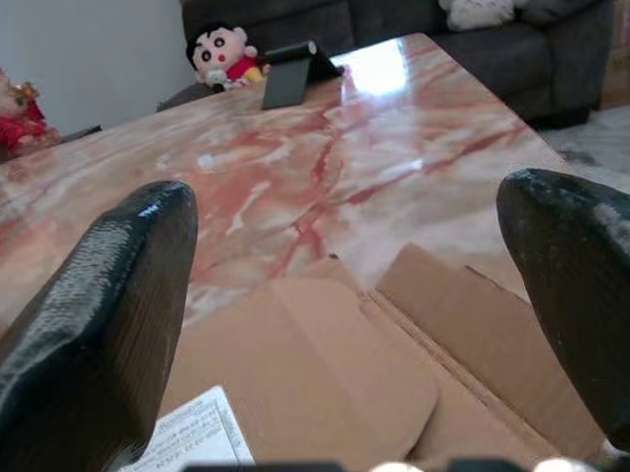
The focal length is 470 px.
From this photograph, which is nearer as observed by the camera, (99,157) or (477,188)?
(477,188)

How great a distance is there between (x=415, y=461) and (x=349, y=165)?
0.827 ft

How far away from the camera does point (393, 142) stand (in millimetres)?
381

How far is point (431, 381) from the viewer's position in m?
0.162

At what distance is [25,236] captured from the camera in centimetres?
45.6

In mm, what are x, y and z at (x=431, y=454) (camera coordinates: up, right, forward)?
(-68, 36, 147)

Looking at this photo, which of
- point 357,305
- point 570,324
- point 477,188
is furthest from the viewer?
point 477,188

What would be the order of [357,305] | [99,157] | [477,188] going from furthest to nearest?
1. [99,157]
2. [477,188]
3. [357,305]

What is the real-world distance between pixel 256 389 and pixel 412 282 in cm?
8.1

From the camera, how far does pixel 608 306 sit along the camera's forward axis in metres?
0.067

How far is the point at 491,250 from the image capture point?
22.3 centimetres

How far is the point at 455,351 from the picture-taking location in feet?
0.574

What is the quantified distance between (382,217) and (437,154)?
0.085 m

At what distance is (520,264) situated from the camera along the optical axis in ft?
0.315

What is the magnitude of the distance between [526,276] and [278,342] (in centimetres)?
12.6

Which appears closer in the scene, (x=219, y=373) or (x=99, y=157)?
(x=219, y=373)

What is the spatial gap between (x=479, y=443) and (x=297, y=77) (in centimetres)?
52.4

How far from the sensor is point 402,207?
0.928 feet

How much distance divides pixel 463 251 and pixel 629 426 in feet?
0.536

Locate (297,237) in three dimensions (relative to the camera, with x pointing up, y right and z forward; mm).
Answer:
(-1, -11, 289)

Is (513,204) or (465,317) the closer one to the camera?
(513,204)

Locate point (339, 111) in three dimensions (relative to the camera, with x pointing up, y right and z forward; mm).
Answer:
(133, 25, 500)

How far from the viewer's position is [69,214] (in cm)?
47.4
